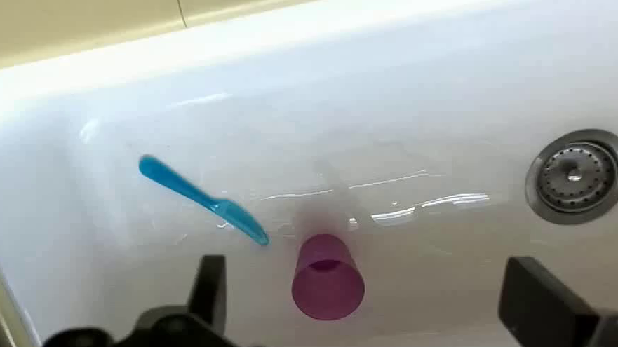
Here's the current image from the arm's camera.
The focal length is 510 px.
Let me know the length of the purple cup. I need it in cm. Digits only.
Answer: 10.2
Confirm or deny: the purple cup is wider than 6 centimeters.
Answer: yes
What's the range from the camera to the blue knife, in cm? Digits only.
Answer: 59.1
